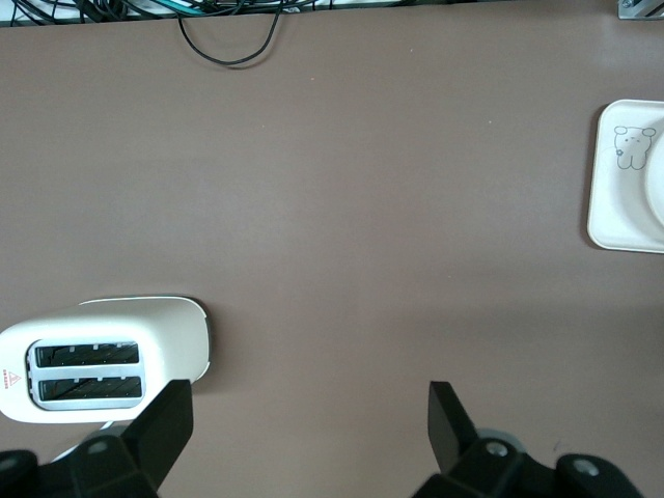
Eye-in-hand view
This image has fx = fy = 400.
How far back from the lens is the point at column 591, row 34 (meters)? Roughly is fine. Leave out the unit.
0.59

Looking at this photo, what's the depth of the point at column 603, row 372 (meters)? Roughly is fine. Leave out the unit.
0.62

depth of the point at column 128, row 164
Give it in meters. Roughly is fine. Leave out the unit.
0.62

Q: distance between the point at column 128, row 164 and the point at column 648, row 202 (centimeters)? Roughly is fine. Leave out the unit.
80

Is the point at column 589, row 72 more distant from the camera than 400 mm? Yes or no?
yes

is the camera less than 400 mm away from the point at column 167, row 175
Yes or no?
no

